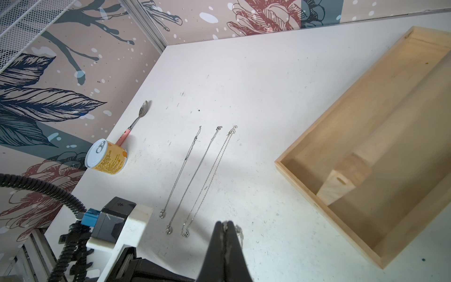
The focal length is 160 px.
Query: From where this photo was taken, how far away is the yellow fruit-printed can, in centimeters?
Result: Close to 39.4 centimetres.
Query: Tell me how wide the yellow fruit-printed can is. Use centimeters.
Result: Something like 9.8 centimetres.
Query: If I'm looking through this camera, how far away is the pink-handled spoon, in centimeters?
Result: That's 50.4 centimetres.
